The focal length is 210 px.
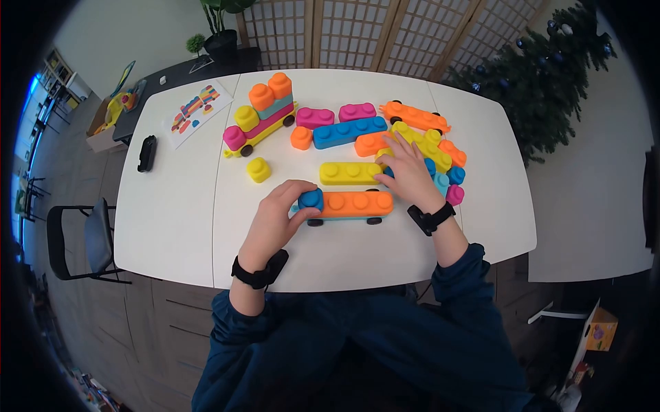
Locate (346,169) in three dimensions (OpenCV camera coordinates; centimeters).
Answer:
(2.1, -6.2, 43.2)

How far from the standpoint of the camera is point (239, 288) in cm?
28.8

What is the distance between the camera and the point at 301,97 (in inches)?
19.34

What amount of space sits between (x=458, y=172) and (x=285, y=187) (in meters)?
0.410

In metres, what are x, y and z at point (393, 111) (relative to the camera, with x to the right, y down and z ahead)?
(0.146, -0.228, 0.494)

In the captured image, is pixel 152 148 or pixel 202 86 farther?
pixel 202 86

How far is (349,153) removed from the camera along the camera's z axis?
486mm

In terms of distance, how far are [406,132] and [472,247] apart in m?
0.300

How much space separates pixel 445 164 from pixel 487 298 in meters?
0.326

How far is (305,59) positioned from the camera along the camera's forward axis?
1.049 meters

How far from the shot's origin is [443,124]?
498 millimetres

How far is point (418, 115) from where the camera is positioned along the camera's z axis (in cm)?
49.5

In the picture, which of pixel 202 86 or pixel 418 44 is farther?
pixel 418 44

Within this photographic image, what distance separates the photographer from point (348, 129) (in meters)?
0.454

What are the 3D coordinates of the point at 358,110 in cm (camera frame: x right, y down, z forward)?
(5.3, -21.3, 47.2)

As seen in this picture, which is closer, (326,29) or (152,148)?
(152,148)

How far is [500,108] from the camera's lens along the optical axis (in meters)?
0.593

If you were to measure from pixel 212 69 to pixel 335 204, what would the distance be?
107.6cm

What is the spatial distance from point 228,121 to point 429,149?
0.518m

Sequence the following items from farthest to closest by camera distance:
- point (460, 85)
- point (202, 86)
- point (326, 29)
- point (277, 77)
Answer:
1. point (460, 85)
2. point (326, 29)
3. point (202, 86)
4. point (277, 77)

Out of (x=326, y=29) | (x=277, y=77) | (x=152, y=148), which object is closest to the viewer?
(x=277, y=77)

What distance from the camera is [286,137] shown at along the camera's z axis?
47.4cm

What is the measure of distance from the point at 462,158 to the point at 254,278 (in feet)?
1.785
